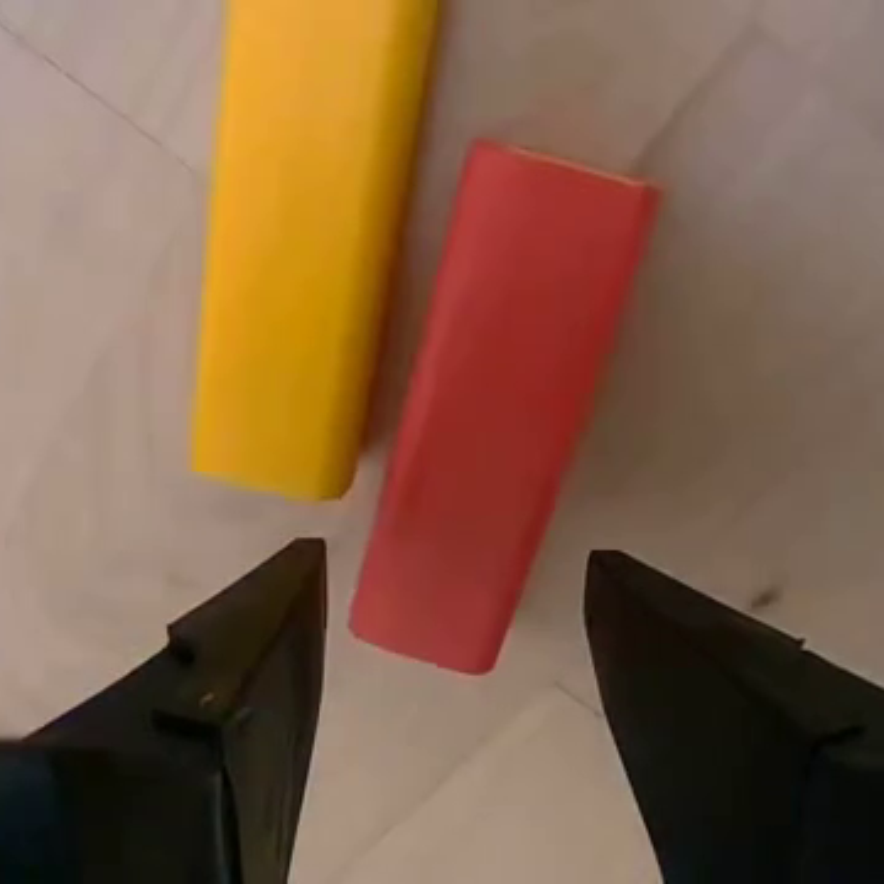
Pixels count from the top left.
Input: Between the yellow block near (325, 57) and the red block near (553, 222), which has the larger pixel column number, counting from the image's left edge: the red block near (553, 222) or the yellow block near (325, 57)?
Output: the red block
Input: Turn this picture upside down. Is the yellow block near (325, 57) then on the right or left of the red block near (553, 222)?
Output: right
